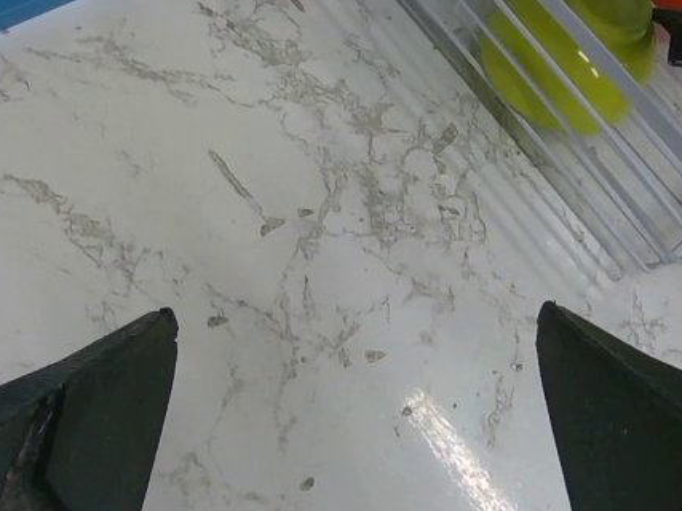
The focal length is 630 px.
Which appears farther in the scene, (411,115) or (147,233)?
(411,115)

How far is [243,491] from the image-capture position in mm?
303

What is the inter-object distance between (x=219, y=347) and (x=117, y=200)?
0.322 feet

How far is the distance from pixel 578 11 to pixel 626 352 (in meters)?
0.290

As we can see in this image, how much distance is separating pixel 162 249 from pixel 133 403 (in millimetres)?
223

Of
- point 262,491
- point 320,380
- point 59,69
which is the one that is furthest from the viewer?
point 59,69

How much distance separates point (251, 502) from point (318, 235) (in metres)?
0.143

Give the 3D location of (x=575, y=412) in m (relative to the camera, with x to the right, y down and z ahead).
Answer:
(0.046, 0.031, 0.120)

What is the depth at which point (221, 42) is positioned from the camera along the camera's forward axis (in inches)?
15.32

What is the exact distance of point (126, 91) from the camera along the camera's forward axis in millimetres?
365

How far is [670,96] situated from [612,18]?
0.432 ft

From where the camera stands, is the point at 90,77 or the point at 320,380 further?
the point at 90,77

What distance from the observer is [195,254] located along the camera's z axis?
0.339 meters

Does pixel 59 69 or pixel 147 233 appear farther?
pixel 59 69

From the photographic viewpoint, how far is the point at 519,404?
0.343m

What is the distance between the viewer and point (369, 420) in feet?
1.069

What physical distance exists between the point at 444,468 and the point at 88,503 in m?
0.250

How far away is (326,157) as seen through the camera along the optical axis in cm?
37.5

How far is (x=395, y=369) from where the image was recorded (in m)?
0.337

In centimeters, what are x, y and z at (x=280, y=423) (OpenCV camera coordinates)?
(-3.0, 8.5, 31.7)

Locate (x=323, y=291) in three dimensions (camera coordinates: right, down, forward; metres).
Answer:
(-0.009, 0.020, 0.345)

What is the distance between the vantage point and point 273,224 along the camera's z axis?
1.159 feet

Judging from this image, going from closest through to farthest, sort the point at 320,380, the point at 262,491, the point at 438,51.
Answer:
the point at 262,491, the point at 320,380, the point at 438,51
